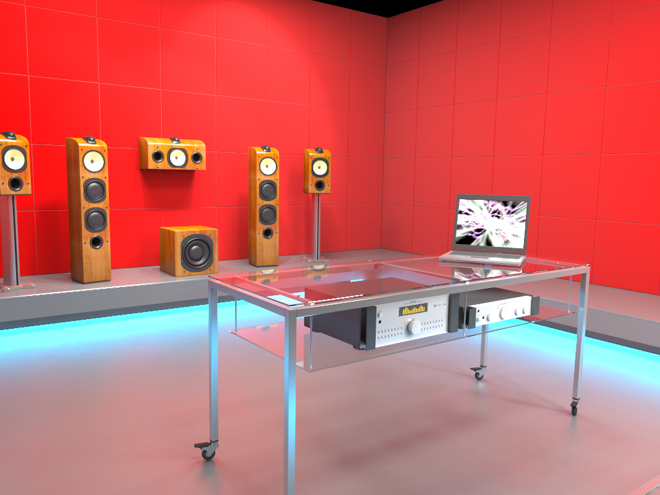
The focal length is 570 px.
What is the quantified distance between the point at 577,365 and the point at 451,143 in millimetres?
3347

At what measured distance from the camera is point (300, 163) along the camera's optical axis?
5712 millimetres

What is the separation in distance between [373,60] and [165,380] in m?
4.36

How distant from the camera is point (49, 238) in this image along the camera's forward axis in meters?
4.44

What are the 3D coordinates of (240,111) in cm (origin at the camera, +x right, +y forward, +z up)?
(-82, 527, 125)

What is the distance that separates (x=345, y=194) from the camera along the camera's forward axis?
6.08 meters

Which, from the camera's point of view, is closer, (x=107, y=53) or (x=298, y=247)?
(x=107, y=53)

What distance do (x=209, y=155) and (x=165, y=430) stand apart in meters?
3.22

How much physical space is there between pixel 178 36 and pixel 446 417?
12.8 feet

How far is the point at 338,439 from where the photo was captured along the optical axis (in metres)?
2.30

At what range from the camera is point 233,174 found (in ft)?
17.4

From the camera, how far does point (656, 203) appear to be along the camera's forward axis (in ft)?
13.2

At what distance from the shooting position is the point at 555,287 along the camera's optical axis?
430cm

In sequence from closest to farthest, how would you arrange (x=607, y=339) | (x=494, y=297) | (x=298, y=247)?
(x=494, y=297) < (x=607, y=339) < (x=298, y=247)

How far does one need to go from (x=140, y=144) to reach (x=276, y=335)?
324cm

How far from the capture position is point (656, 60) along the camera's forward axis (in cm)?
398

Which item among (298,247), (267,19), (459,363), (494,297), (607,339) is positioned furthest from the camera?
(298,247)

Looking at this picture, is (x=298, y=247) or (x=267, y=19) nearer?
(x=267, y=19)

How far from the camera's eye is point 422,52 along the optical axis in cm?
577

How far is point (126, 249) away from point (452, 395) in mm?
3139

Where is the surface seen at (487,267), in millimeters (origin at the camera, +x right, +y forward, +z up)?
(643, 2332, -83)

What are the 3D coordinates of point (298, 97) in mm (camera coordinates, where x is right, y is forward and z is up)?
(-307, 5614, 1472)

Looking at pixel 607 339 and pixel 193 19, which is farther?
pixel 193 19
